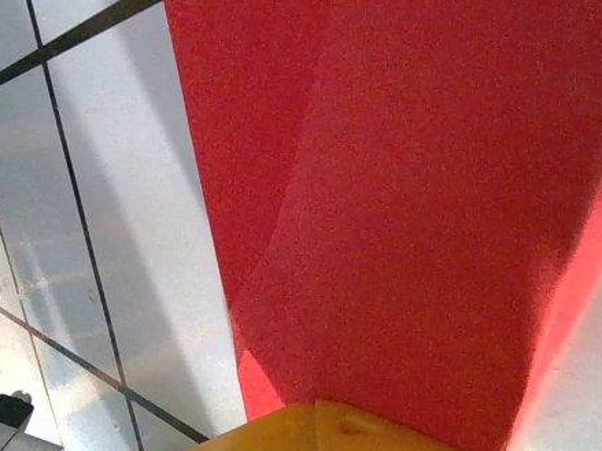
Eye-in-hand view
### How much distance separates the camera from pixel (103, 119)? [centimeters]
12.7 cm

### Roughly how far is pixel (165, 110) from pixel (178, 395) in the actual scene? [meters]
0.073 m

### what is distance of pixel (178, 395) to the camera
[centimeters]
13.7 cm

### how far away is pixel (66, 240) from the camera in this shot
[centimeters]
16.9 cm

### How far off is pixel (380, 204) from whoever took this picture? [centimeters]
7.1 cm

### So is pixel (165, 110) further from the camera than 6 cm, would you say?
yes

